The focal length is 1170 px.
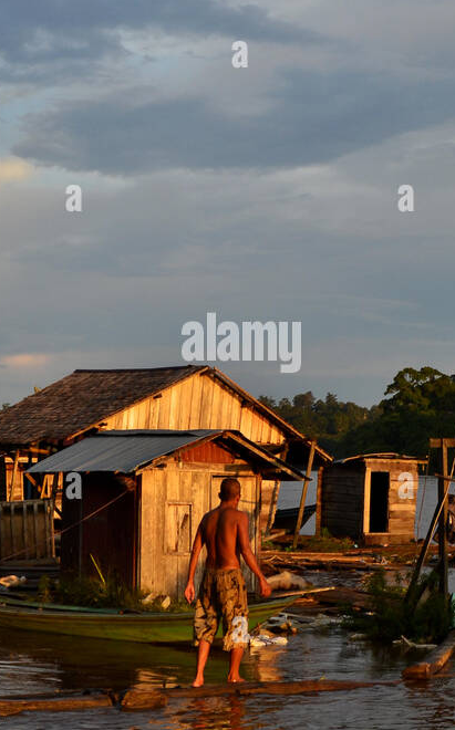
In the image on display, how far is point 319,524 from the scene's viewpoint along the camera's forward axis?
138ft

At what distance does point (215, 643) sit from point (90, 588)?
173 inches

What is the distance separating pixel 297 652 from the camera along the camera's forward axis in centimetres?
1973

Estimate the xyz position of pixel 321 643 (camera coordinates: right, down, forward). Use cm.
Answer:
(168, 499, 2081)

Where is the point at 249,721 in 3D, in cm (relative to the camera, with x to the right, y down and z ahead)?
(24, 393, 1277)

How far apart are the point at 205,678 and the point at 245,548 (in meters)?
3.22

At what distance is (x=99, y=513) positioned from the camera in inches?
873

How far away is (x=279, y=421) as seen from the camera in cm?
3813

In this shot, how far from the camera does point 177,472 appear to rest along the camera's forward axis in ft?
71.9

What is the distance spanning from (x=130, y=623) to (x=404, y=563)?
1893 cm

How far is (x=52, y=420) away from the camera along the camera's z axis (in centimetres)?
3522

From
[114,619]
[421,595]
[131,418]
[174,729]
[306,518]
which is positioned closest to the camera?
[174,729]

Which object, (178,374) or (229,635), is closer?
(229,635)

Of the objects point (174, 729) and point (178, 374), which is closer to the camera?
point (174, 729)

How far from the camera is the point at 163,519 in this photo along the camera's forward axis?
2173cm

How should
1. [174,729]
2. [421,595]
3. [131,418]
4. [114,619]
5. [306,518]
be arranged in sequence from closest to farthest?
[174,729] < [114,619] < [421,595] < [131,418] < [306,518]

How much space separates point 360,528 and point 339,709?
2763 cm

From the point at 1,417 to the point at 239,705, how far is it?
83.6 feet

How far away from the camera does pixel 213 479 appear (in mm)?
22860

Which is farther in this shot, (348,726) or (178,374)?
(178,374)

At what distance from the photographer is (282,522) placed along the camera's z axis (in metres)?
45.9

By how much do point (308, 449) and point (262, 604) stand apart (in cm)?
2157

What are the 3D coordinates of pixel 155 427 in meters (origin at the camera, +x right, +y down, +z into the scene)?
(-2.10, 1.85, 34.21)
